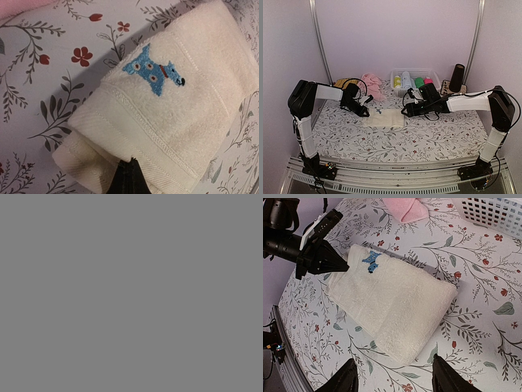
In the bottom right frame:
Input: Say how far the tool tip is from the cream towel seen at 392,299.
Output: About 4.9 inches straight-line.
